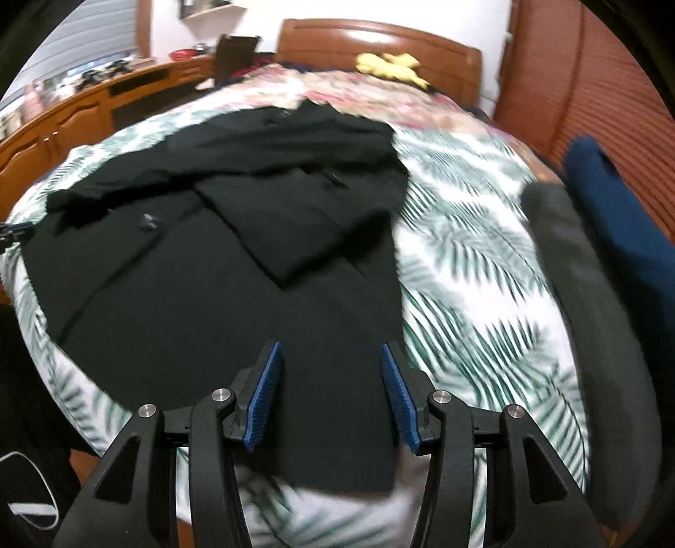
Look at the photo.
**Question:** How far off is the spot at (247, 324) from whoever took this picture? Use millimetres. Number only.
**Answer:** 146

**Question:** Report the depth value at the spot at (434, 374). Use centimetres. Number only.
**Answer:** 13.7

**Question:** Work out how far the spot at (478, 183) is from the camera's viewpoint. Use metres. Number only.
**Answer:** 0.353

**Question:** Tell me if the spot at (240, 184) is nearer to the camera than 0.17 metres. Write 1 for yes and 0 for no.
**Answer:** 0

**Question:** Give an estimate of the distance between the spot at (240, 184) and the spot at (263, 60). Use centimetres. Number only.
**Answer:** 182.4

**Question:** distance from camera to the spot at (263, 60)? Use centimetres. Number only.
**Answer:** 129.5

